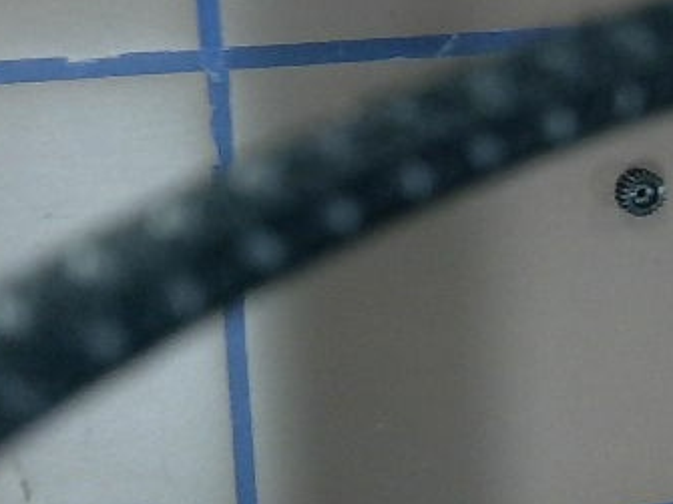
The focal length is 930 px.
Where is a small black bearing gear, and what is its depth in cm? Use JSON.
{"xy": [641, 187], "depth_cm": 42.8}
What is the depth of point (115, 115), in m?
0.411
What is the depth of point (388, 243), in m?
0.431
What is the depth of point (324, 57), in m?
0.412
